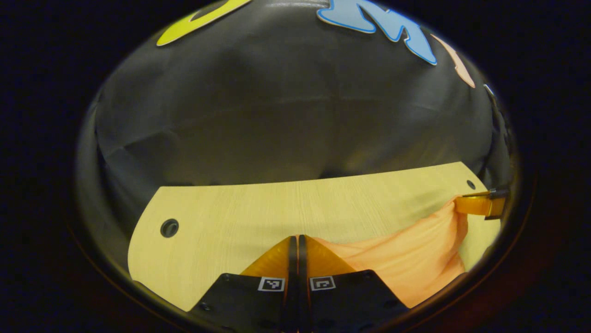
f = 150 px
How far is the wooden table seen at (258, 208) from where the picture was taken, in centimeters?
Approximately 25.7 centimeters.
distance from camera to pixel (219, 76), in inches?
Approximately 6.8 inches.
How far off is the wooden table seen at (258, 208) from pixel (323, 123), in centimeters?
Approximately 20.8 centimeters.
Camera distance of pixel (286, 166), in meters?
Approximately 0.294 meters.
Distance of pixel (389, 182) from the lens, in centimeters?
Approximately 28.8 centimeters.
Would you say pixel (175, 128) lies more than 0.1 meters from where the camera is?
Yes.
